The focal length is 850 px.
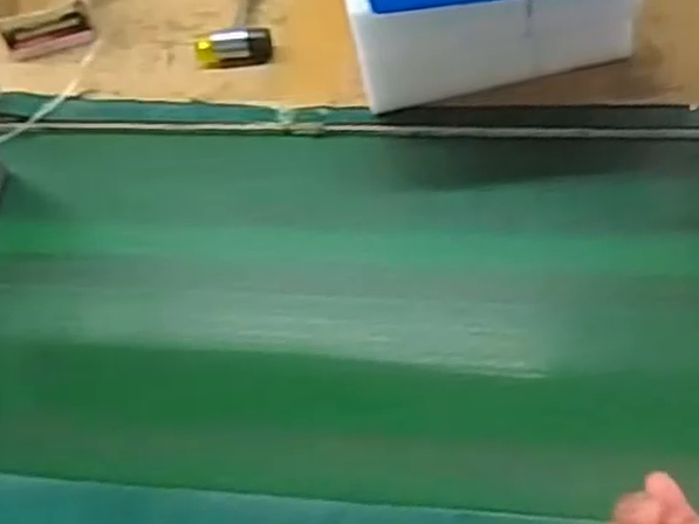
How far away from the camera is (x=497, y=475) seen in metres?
0.840

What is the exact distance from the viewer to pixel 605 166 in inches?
32.63

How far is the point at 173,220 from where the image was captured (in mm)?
878

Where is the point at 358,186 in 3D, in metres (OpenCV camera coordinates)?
(0.012, -0.078, 0.877)

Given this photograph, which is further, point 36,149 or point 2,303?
point 36,149

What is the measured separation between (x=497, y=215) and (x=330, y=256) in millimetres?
176

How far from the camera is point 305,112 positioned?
3.054 ft

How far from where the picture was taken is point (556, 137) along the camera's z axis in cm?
83.0

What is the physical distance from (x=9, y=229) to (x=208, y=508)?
15.78 inches

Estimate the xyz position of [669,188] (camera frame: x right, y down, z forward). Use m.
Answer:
(0.337, -0.077, 0.859)

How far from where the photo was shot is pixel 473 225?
0.862 m

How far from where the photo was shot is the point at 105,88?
3.322ft

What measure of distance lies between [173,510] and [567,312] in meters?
0.436

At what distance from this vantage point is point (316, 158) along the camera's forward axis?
2.909 ft

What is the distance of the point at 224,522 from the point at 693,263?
56.7 cm

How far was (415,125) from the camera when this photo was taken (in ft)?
2.911

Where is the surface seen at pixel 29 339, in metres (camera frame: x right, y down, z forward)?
(-0.299, 0.073, 0.837)

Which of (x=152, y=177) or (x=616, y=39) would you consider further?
(x=152, y=177)

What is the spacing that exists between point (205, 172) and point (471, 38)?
1.009 feet

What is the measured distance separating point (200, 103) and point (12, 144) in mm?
203
